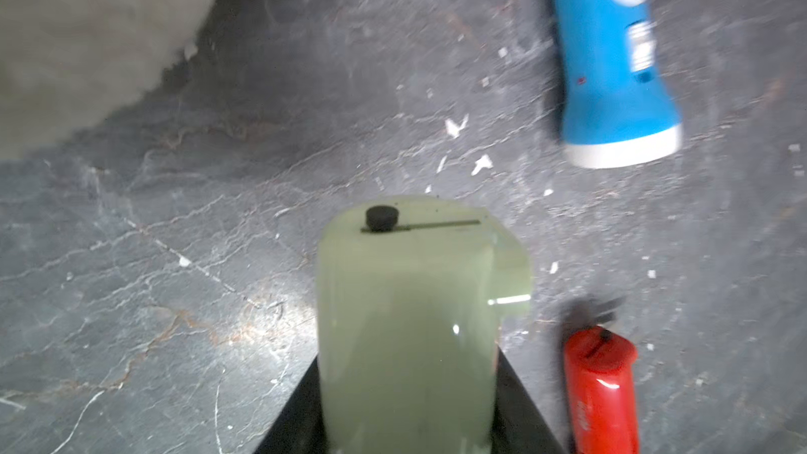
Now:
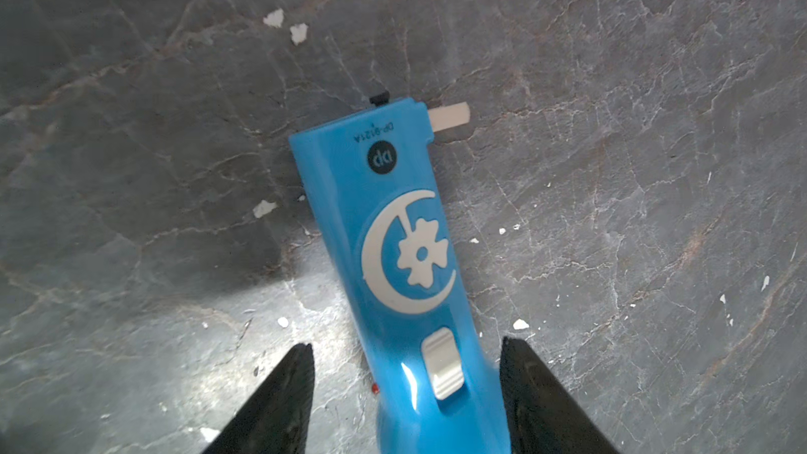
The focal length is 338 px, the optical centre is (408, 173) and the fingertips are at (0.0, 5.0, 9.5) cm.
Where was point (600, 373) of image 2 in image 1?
[696, 181]
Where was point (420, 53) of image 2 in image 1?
out of view
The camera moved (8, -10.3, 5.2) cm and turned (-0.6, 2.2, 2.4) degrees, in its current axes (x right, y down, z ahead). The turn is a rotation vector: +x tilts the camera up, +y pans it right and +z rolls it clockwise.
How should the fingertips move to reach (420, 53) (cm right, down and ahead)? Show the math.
Match in image 1: out of view, so can't triangulate
Depth by eye ≈ 11.1 cm
Right of the camera ≈ 0.4 cm
Down from the camera ≈ -3.7 cm
From the fingertips = (right, down, depth) − fingertips = (0.4, -3.7, 11.1) − (0.0, 5.0, 9.5) = (0.4, -8.7, 1.6) cm
If I closed now, would that point be between the fingertips? no
